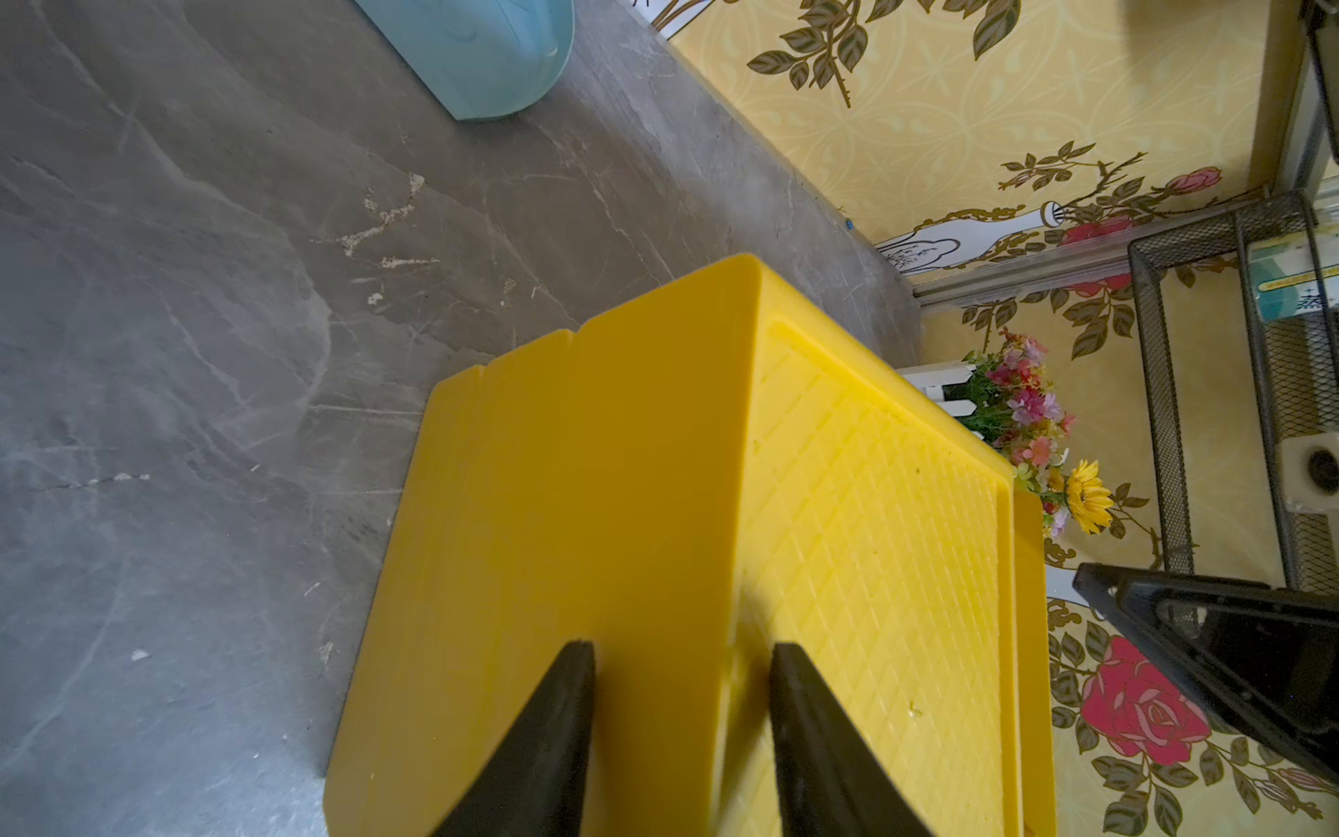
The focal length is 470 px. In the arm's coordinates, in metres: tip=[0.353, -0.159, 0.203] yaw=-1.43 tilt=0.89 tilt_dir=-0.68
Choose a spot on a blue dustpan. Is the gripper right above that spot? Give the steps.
Blue dustpan: at (485, 50)
Where the gripper would land: (673, 671)
Offset right in the picture ≈ 0.027 m (as if seen from straight overhead; perspective puts the point's pixel left of the landing spot)
Offset up in the picture ≈ 0.270 m
Picture right, in the arm's axes = (cos(yaw), sin(yaw)) = (cos(-1.43), sin(-1.43)) = (0.140, -0.990)
Picture up, in the arm's axes = (-sin(yaw), cos(yaw)) = (0.990, 0.140)
Move = offset right × picture right + offset up × picture up = 0.027 × (0.140, -0.990) + 0.270 × (0.990, 0.140) = (0.271, 0.011) m
New position = tip + move = (0.353, -0.159) + (0.271, 0.011) = (0.624, -0.148) m
Length of the move = √(0.271² + 0.011²) = 0.271 m
Lined up (within 0.02 m)? 0.271 ≥ 0.02, so no
